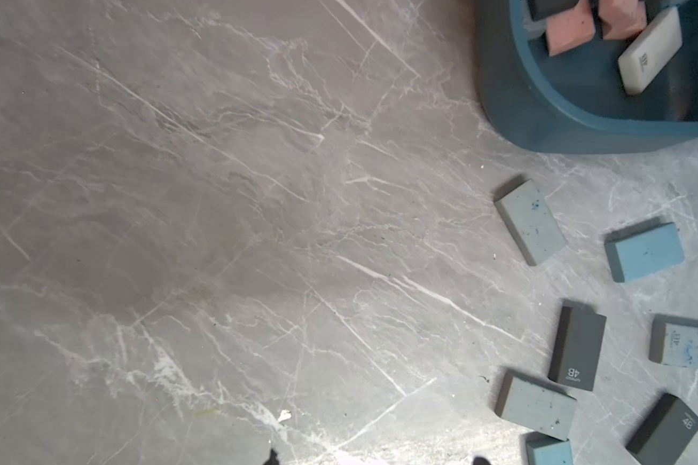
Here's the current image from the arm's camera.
<question>Is the grey eraser near (523, 208) more than 2 in in width? (yes/no)</question>
<answer>no</answer>
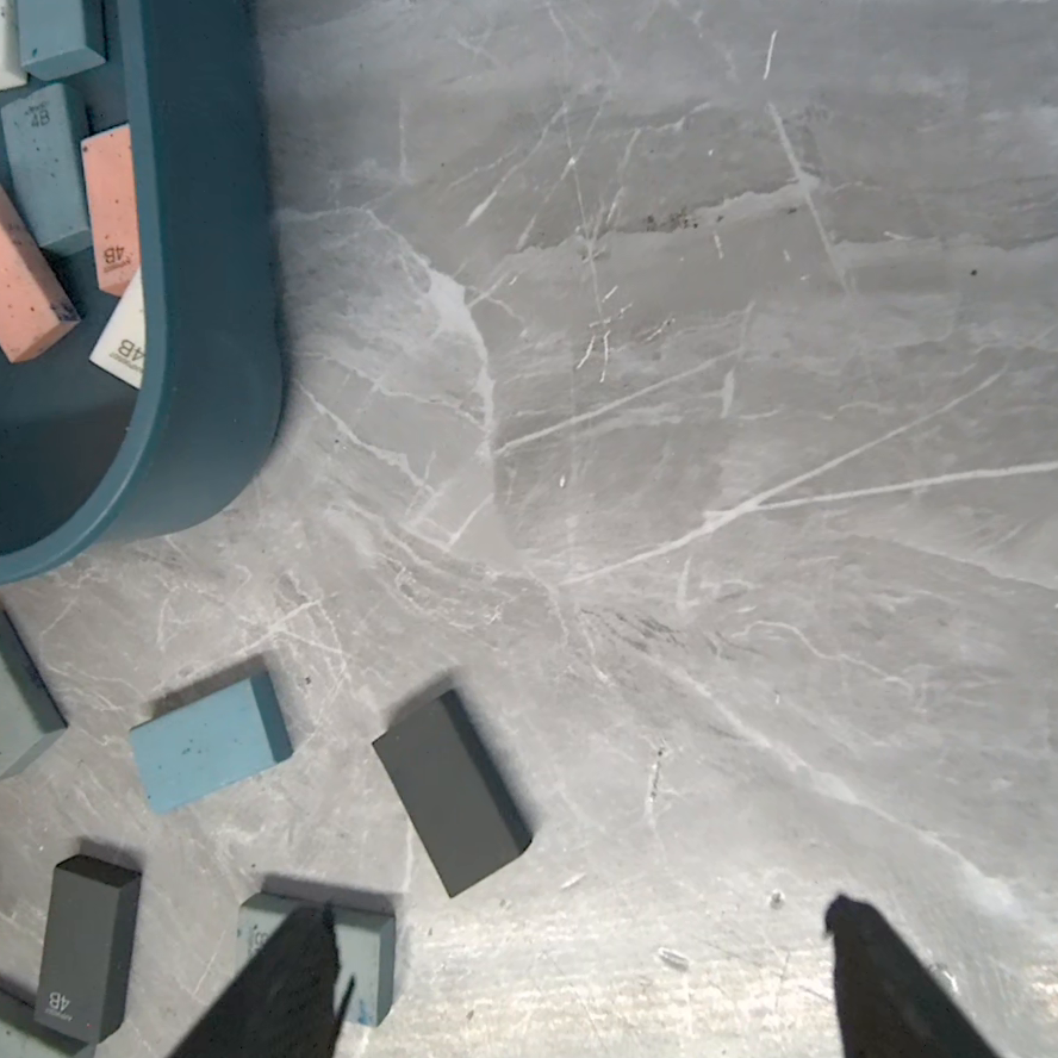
<question>Is the dark grey eraser near (97, 889) more than 0.5 in in width? (yes/no)</question>
<answer>yes</answer>
